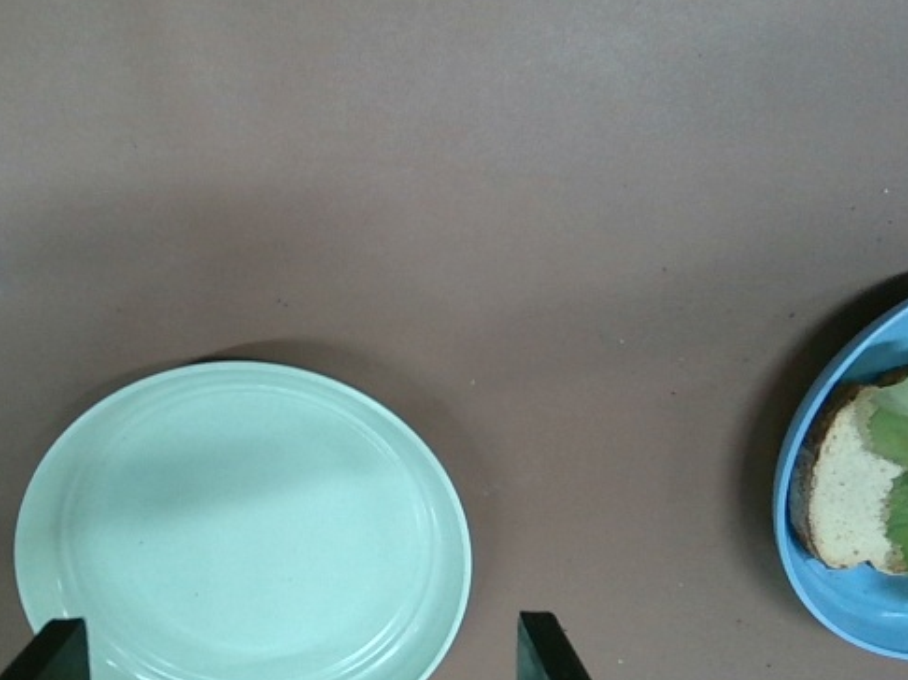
1. How far ahead of your fingertips is the blue plate at (864, 596), counting only the way the gripper faces?
About 185mm
2. Relative to my fingertips, how far to the side is the blue plate at (864, 596)?
Right by 262mm
